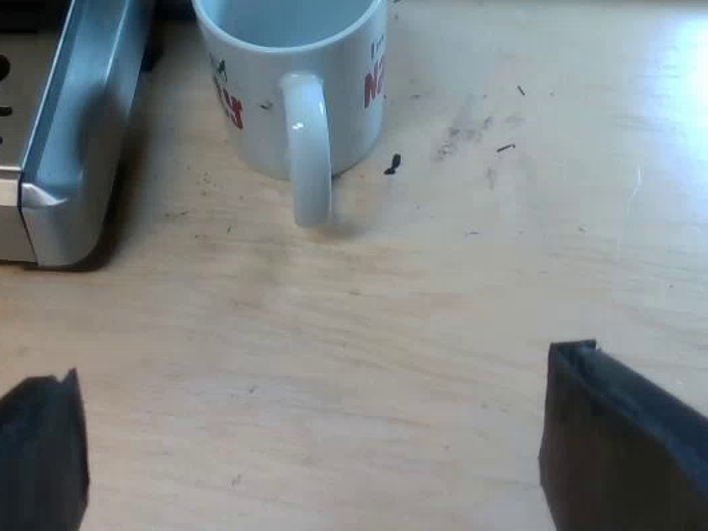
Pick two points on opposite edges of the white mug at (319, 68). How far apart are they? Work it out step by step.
Physical size ≈ 7.9 cm
Edges: (212, 65), (384, 70)
Size in the image = √((384 − 212)² + (70 − 65)²) = 172 px
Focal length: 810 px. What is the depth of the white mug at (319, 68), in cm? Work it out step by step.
Distance from the camera = focal length × physical size ÷ size in the image = 810 × 7.9 ÷ 172 = 37.2 cm
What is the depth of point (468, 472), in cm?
33.2
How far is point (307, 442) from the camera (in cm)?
34.3
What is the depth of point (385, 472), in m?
0.334
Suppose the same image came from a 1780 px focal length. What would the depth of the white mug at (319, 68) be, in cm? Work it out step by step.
Distance from the camera = focal length × physical size ÷ size in the image = 1780 × 7.9 ÷ 172 = 81.8 cm
